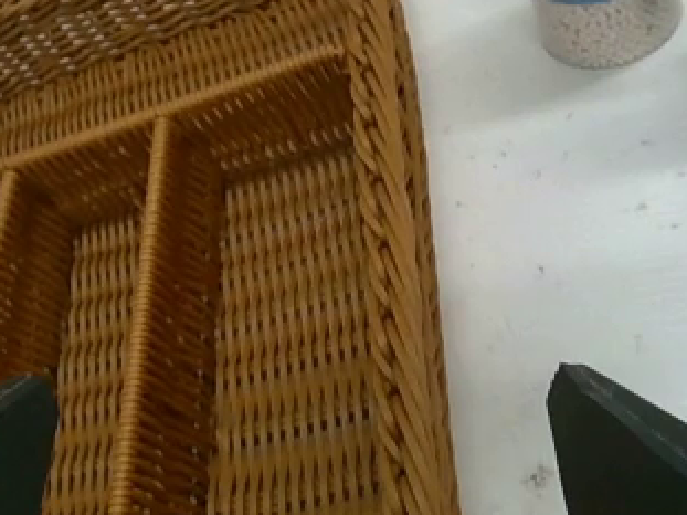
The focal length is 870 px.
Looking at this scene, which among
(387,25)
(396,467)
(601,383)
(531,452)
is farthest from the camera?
(387,25)

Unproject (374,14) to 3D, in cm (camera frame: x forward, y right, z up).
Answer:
(34.7, 1.2, 9.6)

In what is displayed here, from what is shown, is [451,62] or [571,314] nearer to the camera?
[571,314]

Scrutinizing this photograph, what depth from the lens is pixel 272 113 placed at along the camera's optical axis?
37.2 centimetres

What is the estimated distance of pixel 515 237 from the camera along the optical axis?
0.342 meters

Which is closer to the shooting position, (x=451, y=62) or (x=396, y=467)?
(x=396, y=467)

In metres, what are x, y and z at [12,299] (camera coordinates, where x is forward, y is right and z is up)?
(0.376, -0.145, -0.018)

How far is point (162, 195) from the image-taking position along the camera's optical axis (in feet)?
1.151

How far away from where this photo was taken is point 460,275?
34.3 centimetres

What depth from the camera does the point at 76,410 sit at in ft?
1.237

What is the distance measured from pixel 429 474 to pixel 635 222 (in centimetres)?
13.7

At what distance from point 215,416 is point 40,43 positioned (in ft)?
0.852

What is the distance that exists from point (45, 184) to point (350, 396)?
0.601 feet

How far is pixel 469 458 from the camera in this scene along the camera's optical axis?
0.999 ft

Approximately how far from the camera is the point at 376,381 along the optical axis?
26.4 centimetres

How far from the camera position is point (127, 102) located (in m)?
0.470

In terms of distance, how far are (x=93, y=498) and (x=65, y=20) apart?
264mm

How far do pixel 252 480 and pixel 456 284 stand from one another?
4.27 inches

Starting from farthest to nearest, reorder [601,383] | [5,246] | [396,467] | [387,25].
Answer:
[5,246], [387,25], [396,467], [601,383]

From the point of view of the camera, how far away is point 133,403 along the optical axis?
29.9 centimetres

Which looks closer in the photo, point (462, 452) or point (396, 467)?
point (396, 467)

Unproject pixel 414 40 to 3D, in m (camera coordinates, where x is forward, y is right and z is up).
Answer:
(0.419, 0.034, 0.103)

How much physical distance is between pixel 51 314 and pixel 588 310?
238mm
